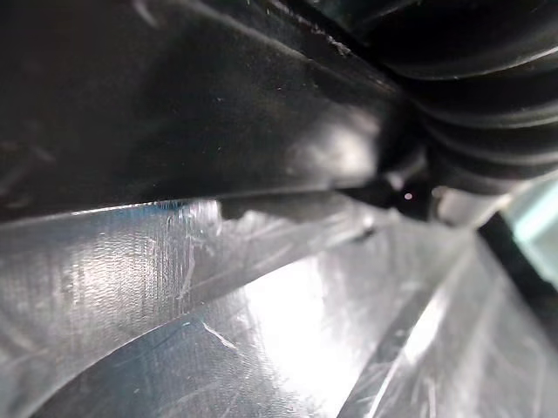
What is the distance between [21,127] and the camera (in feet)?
0.25

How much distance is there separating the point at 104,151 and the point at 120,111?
16 mm

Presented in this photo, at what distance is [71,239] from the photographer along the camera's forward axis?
0.349ft

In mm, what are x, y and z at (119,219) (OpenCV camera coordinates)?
(-73, 1, 115)

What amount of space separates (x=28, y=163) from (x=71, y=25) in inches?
1.76

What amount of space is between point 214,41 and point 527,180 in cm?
13.3

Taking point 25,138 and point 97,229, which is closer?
point 25,138

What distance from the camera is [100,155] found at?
94 millimetres

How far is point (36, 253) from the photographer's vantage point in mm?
99

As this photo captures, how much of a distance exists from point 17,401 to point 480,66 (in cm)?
20.0

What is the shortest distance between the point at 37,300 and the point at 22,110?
0.07m

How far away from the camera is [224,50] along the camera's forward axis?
82 mm

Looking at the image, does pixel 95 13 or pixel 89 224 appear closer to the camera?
pixel 95 13

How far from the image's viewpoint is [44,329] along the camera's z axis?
3.90 inches

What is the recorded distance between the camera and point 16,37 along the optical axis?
2.42 inches

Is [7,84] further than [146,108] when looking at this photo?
No

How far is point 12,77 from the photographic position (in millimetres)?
69

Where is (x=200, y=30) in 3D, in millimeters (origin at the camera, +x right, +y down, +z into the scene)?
(-25, -54, 76)

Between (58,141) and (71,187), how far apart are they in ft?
0.07

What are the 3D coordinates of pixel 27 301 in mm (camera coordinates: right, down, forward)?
(-94, 30, 95)

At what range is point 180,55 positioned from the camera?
0.08 m
